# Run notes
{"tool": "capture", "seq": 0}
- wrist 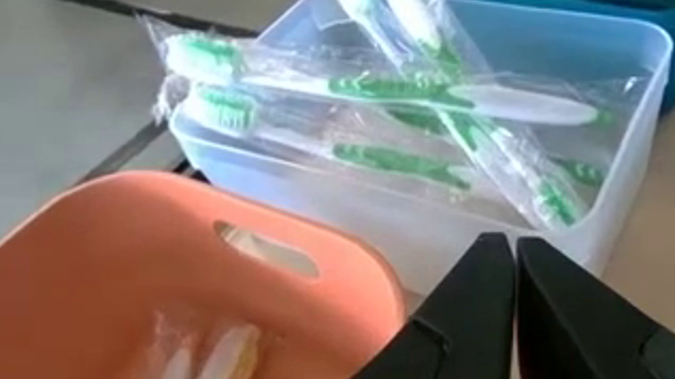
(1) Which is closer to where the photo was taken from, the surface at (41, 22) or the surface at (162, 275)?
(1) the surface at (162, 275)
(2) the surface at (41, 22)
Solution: 1
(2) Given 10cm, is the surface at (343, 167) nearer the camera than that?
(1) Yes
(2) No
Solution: 2
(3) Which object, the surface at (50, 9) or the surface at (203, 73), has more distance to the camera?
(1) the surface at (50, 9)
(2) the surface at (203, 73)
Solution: 1
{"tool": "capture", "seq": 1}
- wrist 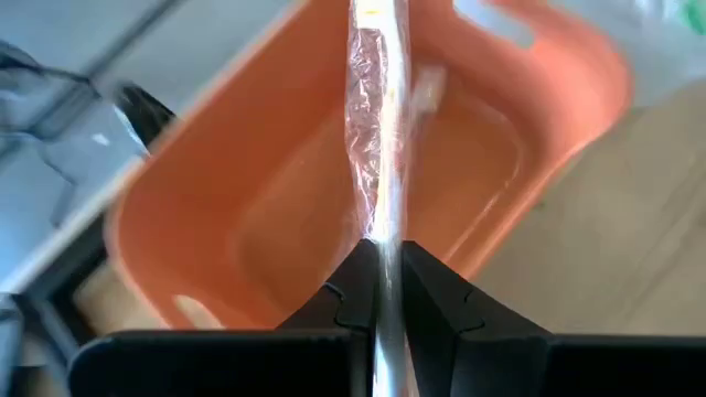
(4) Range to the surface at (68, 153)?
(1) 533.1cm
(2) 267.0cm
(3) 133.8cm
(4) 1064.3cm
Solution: 3
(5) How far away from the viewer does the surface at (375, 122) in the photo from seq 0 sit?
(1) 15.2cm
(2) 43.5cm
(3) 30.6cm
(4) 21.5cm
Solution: 3
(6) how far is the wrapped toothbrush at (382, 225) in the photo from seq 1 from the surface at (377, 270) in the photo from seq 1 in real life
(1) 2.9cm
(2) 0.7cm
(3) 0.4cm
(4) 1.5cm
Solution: 1
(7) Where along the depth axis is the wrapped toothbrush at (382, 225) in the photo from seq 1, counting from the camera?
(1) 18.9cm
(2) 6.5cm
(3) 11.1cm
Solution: 3
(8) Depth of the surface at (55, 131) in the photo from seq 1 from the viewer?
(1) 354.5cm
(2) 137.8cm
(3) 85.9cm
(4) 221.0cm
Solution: 2
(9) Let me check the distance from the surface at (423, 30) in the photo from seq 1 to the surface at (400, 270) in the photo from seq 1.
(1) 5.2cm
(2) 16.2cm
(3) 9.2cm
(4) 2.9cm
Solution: 2
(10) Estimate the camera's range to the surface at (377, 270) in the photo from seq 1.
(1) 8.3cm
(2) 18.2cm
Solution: 1
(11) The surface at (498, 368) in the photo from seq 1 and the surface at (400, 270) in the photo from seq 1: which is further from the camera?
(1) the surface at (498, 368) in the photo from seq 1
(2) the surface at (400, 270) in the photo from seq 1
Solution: 2
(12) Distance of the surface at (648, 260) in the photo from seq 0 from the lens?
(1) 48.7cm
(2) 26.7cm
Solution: 2
